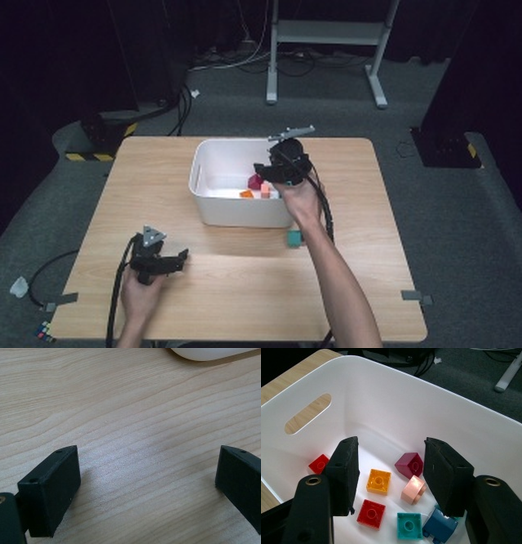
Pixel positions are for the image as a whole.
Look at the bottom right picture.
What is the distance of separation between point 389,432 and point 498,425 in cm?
17.2

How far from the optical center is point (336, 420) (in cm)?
29.7

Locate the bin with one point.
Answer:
[458, 425]

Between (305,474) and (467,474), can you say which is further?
(305,474)

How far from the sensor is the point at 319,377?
228 mm

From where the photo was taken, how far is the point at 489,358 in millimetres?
1582

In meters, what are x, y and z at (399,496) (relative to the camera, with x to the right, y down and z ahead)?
(0.013, 0.078, 0.278)

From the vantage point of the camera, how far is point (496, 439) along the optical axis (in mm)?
193

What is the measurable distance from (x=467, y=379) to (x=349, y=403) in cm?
140.6

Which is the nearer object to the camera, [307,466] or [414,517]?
[414,517]

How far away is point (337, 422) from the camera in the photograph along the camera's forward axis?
0.300 m

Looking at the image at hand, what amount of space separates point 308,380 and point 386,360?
148.9 cm

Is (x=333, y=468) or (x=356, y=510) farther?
(x=356, y=510)

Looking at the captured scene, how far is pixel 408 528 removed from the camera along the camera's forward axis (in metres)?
0.240

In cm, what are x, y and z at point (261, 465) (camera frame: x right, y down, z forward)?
(-13.5, 2.1, 17.1)

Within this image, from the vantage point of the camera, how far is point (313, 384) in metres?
0.226

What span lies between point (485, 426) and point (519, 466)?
0.049 meters

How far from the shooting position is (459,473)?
7.6 cm
